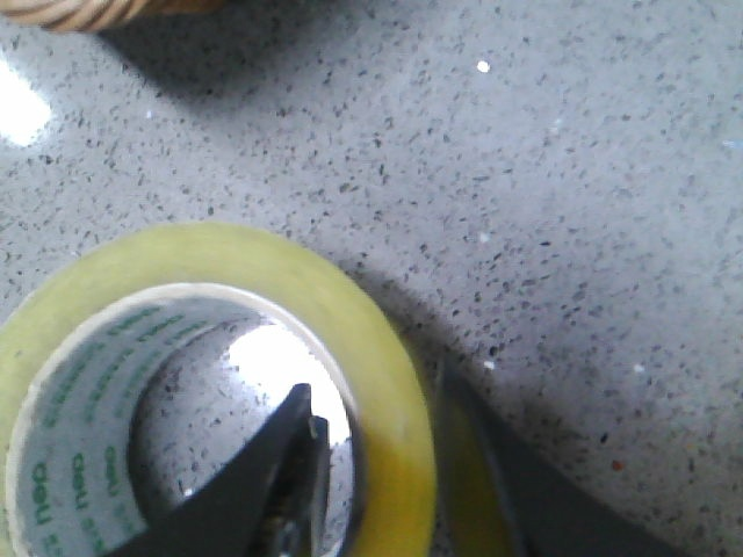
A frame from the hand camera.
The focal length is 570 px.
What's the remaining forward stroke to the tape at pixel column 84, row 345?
Around 2.0 cm
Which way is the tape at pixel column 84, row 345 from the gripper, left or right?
Left
